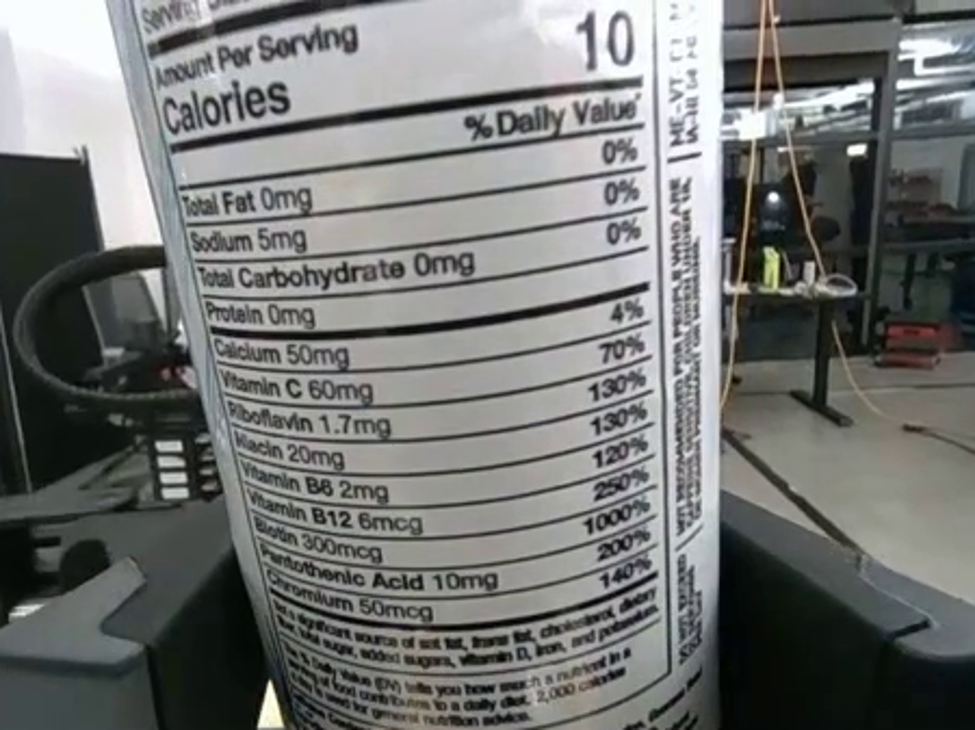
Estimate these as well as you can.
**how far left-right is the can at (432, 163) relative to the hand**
left: 0.010 m

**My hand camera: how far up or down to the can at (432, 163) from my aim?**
up: 0.053 m

